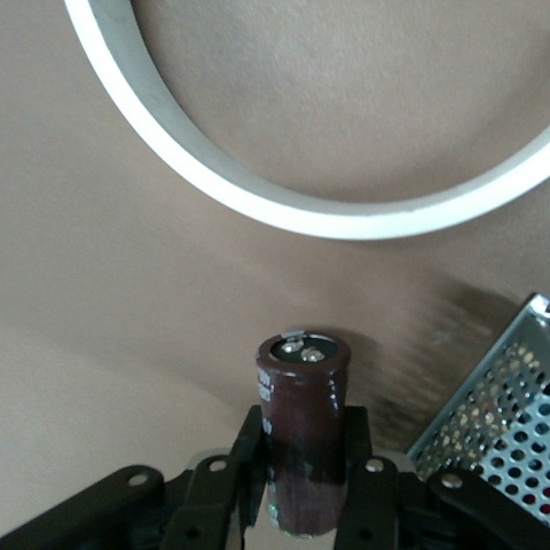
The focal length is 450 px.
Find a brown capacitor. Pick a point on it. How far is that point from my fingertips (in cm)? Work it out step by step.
Where the fingertips would meet: pixel (306, 447), depth ≈ 16.4 cm
Brown capacitor: pixel (301, 366), depth ≈ 12.7 cm
Ahead = object depth - fingertip depth = 12.7 - 16.4 = -3.7 cm
Right of the fingertips ≈ 0.1 cm
Down from the fingertips ≈ -3.8 cm
Distance = sqrt(ahead^2 + right^2 + down^2) = sqrt((-3.7)^2 + 0.1^2 + (-3.8)^2) = 5.3 cm
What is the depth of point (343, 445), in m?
0.138
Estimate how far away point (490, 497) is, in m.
0.104
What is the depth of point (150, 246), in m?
0.162
